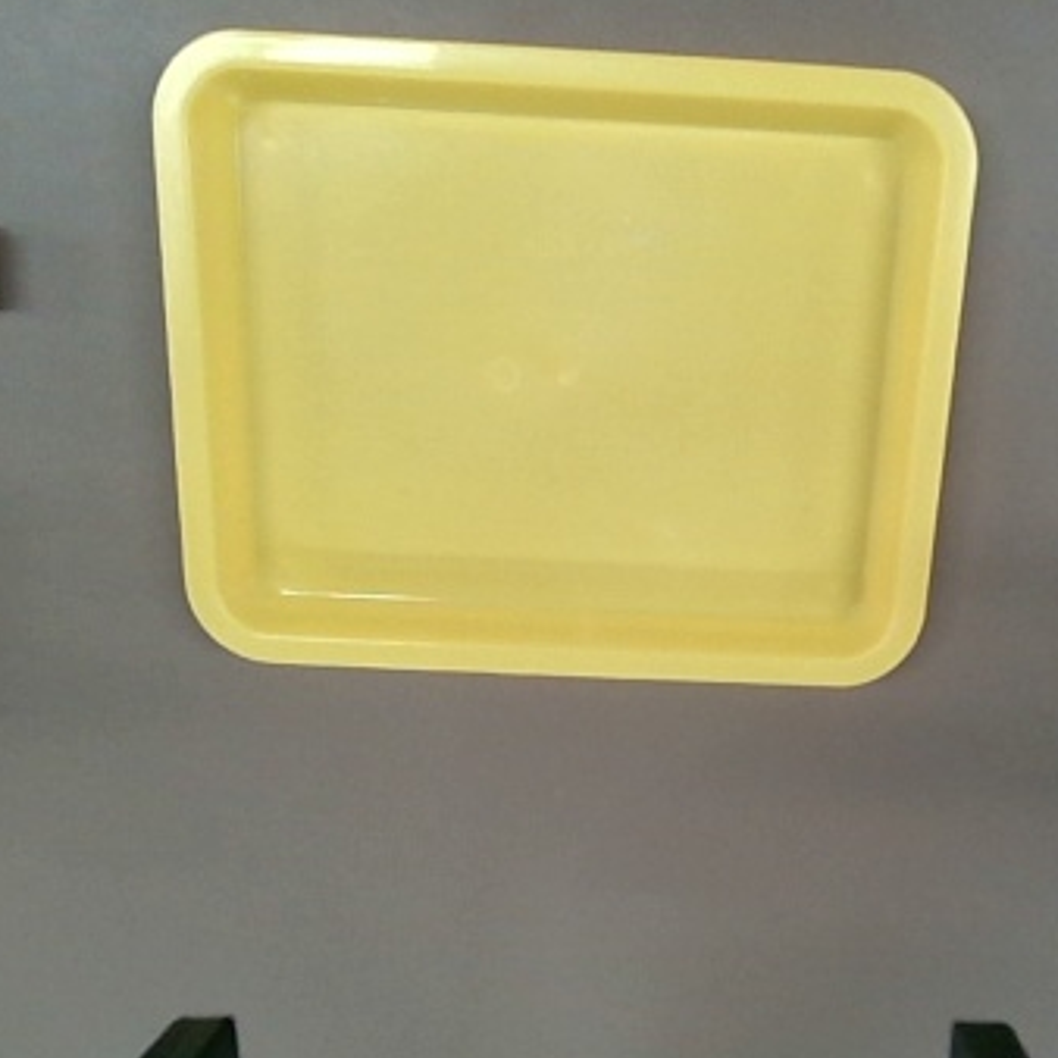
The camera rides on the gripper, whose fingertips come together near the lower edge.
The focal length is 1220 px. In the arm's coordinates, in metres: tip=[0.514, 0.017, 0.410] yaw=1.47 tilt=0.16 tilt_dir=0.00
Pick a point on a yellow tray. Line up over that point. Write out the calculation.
Yellow tray: at (555, 64)
Where the gripper would land: (638, 497)
Error right in the image ≈ -0.029 m
Error up in the image ≈ 0.181 m
Image right, in the arm's axes = (cos(yaw), sin(yaw)) = (cos(1.47), sin(1.47)) = (0.101, 0.995)
Image up, in the arm's axes = (-sin(yaw), cos(yaw)) = (-0.995, 0.101)
Move = error right × image right + error up × image up = -0.029 × (0.101, 0.995) + 0.181 × (-0.995, 0.101) = (-0.183, -0.011) m
Goal = tip + move = (0.514, 0.017) + (-0.183, -0.011) = (0.331, 0.006) m
Distance to move = √((-0.183)² + (-0.011)²) = 0.183 m
Lined up before moving (within 0.02 m)? 0.183 ≥ 0.02, so no
